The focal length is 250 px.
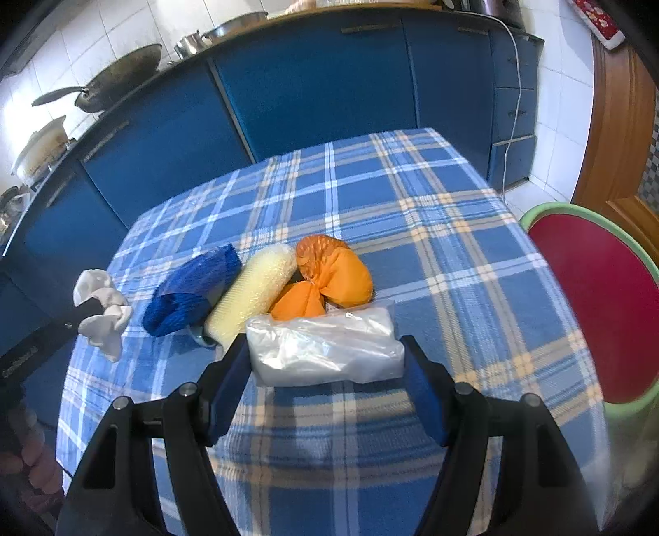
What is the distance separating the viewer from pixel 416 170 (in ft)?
0.791

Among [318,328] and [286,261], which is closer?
[318,328]

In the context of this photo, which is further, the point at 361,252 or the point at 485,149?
the point at 485,149

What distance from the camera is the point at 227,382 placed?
8.1cm

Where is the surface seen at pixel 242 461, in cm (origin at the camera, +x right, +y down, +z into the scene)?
(-4.9, 10.9, 11.1)

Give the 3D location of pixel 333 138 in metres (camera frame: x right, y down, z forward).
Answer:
(0.018, -0.333, 0.563)

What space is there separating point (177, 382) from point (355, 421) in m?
0.136

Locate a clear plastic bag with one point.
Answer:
(325,346)

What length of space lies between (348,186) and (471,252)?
5.62 inches

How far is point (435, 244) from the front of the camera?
174mm

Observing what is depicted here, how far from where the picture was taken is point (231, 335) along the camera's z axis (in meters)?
0.142

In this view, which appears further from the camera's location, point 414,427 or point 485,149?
point 485,149

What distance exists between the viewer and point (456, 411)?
0.065m

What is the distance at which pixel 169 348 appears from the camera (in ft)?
0.587

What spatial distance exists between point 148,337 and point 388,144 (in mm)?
356

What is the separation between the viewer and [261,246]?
0.738 ft

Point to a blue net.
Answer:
[194,289]

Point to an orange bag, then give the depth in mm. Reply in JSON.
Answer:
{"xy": [330, 280], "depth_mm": 158}

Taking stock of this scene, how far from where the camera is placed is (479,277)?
147mm

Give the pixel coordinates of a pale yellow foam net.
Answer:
(255, 289)
